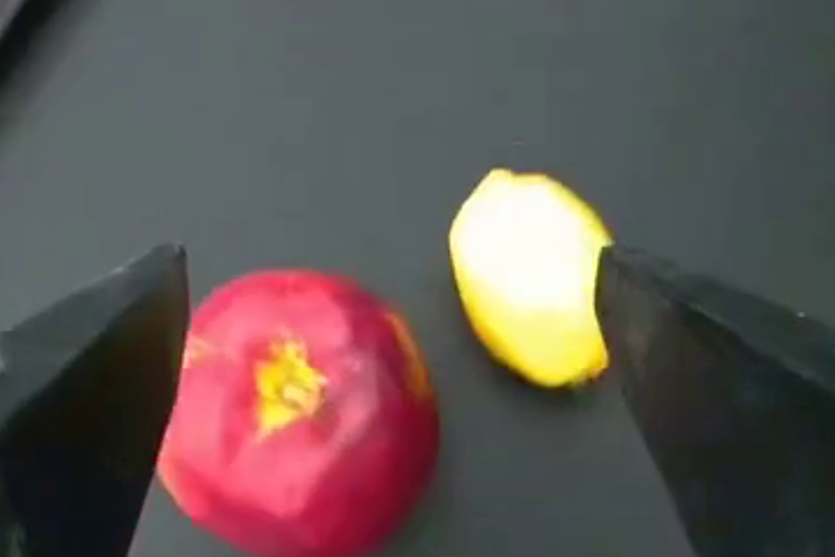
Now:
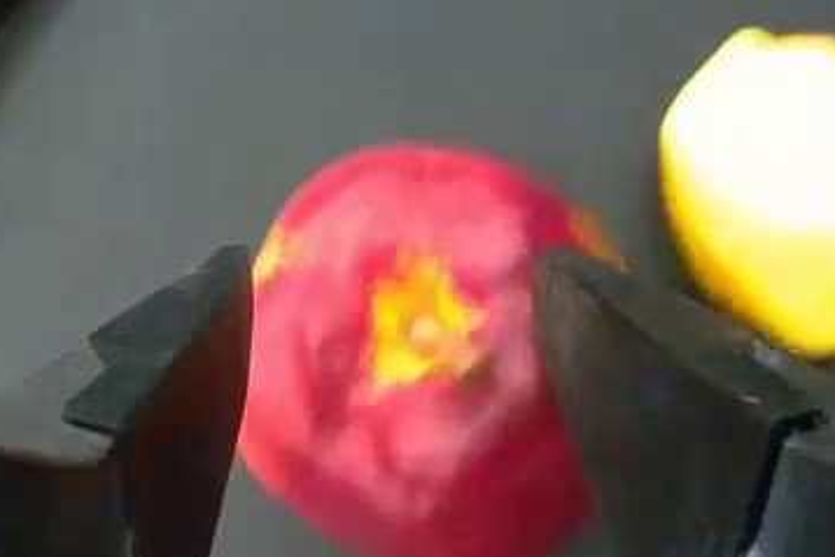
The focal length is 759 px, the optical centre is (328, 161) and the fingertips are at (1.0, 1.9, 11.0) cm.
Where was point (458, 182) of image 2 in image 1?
[306, 294]
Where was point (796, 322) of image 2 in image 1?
[536, 364]
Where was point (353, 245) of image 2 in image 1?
[240, 339]
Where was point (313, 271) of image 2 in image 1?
[216, 359]
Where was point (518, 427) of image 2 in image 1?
[356, 445]
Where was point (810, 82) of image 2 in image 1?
[536, 208]
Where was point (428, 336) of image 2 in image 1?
[293, 394]
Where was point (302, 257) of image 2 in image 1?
[207, 350]
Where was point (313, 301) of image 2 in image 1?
[218, 379]
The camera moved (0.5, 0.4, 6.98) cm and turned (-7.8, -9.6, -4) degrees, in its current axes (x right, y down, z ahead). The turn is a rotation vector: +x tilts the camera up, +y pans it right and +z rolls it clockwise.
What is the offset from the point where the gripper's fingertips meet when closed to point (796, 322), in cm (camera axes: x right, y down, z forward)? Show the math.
Match in image 1: (536, 364)
Lens distortion: small
Corrected for the turn = (536, 364) rotated by (7.8, 9.6, 4) degrees = (660, 284)
Parallax in x = 660 - 796 = -136 px
Pixels from centre = 660 - 328 = 332 px
Depth = (focal length * move right - pixels from centre * move ahead) / parallax = (759 * 0.5 - 332 * 6.98) / (-136) = (379.5 - 2317.36) / (-136) = -1937.86 / (-136) = 14.2 cm
Right of the camera = (x - centre x) * depth / focal length = (796 - 328) * 14.2 / 759 = 8.8 cm
Down from the camera = (y - centre y) * depth / focal length = (322 - 161) * 14.2 / 759 = 3.0 cm
From the fingertips = (right, down, depth) - fingertips = (8.8, 3.0, 14.2) - (1.0, 1.9, 11.0) = (7.8, 1.1, 3.2) cm
Between the fingers? no
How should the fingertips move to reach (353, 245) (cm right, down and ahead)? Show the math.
Match in image 1: (240, 339)
Lens distortion: small
Corrected for the turn = (240, 339) rotated by (7.8, 9.6, 4) degrees = (360, 230)
Parallax in y = 230 - 245 = -15 px
Pixels from centre = 230 - 161 = 69 px
Depth = (focal length * move down - pixels from centre * move ahead) / parallax = (759 * 0.4 - 69 * 6.98) / (-15) = (303.6 - 481.62) / (-15) = -178.02 / (-15) = 11.9 cm
Right of the camera = (x - centre x) * depth / focal length = (353 - 328) * 11.9 / 759 = 0.4 cm
Down from the camera = (y - centre y) * depth / focal length = (245 - 161) * 11.9 / 759 = 1.3 cm
From the fingertips = (right, down, depth) - fingertips = (0.4, 1.3, 11.9) - (1.0, 1.9, 11.0) = (-0.6, -0.6, 0.9) cm
Between the fingers? maybe
